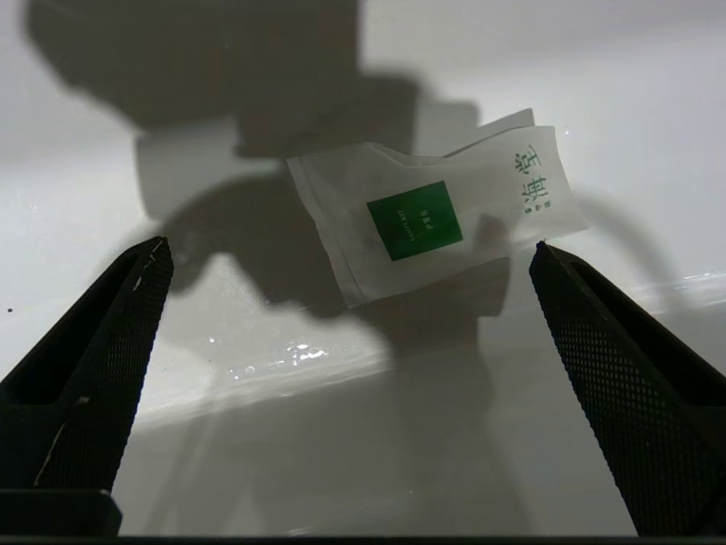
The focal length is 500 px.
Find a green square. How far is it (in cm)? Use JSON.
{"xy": [413, 214], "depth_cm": 17.6}
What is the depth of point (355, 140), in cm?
18.2
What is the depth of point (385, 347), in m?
0.22
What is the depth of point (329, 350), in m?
0.22
